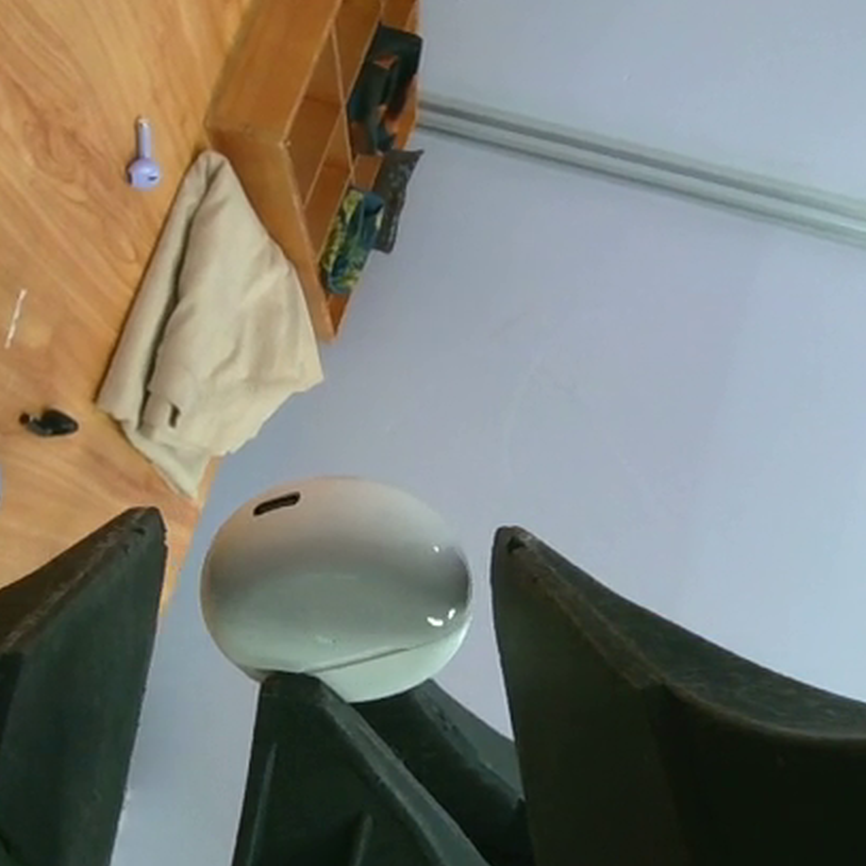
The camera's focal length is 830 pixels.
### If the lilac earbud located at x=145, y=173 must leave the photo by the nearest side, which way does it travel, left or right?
left

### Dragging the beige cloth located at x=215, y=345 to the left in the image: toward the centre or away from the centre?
away from the centre

